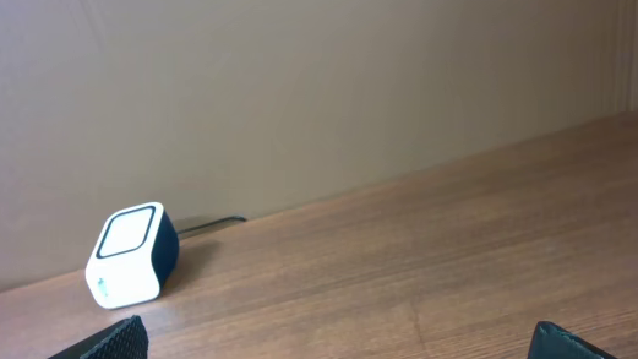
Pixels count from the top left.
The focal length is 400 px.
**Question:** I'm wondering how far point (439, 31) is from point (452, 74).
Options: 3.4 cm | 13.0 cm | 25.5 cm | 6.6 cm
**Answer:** 6.6 cm

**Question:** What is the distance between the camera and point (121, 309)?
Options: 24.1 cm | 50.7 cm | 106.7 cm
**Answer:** 50.7 cm

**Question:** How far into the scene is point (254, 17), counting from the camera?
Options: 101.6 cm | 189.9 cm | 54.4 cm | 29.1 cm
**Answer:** 54.4 cm

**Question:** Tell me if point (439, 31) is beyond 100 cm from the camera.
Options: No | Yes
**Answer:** No

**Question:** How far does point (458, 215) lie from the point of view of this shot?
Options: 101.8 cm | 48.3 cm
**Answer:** 48.3 cm

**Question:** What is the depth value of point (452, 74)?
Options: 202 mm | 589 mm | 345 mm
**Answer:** 589 mm

